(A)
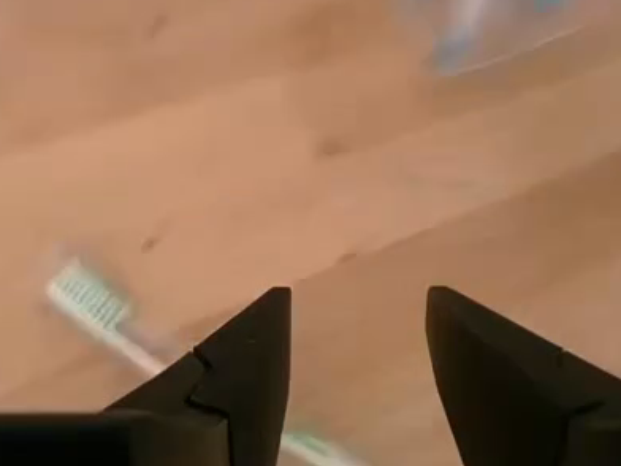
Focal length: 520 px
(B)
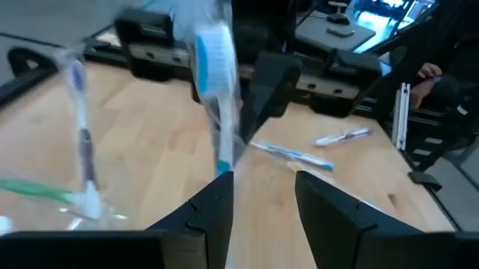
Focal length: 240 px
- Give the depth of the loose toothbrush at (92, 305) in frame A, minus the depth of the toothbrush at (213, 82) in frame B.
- 3.4 inches
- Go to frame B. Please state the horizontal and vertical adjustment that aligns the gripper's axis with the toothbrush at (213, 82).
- left: 0.9 inches; up: 1.6 inches
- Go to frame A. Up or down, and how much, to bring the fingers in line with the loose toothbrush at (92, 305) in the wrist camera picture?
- down: 1.8 inches
